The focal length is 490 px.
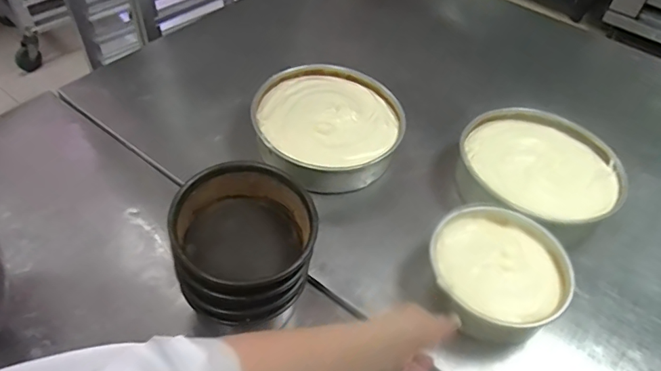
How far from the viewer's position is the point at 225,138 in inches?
35.41

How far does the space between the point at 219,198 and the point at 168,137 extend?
0.500m

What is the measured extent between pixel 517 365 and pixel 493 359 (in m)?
0.031

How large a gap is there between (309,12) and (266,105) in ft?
1.944

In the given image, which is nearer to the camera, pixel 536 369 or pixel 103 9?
pixel 536 369

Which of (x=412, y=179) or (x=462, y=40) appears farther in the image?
(x=462, y=40)

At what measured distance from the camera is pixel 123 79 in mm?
1000

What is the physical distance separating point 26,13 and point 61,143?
1581mm

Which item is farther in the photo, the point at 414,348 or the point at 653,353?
the point at 653,353

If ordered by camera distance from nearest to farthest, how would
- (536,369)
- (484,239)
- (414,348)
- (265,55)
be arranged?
(414,348) < (536,369) < (484,239) < (265,55)

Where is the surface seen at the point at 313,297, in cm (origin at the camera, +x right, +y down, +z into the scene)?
(-2.5, 16.6, 71.9)

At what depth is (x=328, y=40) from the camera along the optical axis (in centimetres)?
134.6

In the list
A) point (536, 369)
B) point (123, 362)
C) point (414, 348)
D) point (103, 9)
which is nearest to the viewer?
point (123, 362)

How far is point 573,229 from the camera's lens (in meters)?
0.788

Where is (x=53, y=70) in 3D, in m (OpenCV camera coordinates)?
(-1.279, -0.531, 2.248)

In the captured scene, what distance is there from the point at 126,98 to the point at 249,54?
0.373m

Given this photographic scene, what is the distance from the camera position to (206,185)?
1.967 ft

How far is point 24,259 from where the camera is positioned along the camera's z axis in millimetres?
696

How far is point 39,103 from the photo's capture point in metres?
0.928

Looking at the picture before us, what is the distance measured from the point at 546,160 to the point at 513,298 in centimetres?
28.9

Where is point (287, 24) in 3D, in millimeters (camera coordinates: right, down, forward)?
(-117, -438, 1325)

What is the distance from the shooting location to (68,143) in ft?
2.908

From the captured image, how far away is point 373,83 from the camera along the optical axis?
3.084ft
